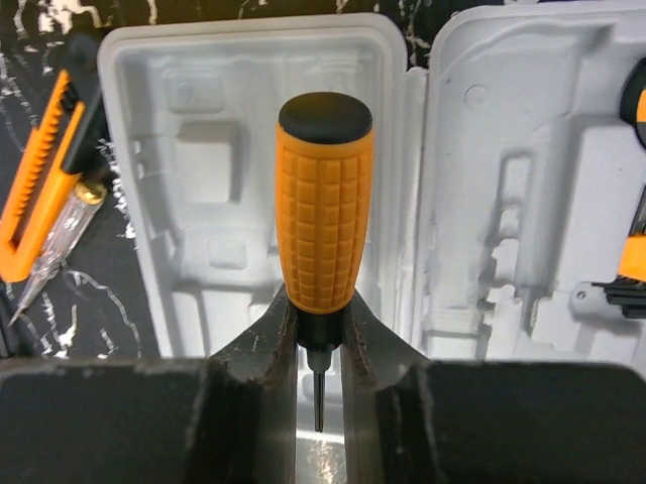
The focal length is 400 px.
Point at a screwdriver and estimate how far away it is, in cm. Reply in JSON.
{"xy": [324, 130], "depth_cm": 7.3}
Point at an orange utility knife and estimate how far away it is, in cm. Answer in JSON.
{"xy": [59, 151], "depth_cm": 18.6}
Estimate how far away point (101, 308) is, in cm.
23.7
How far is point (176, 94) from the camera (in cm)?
17.4
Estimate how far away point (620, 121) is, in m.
0.141
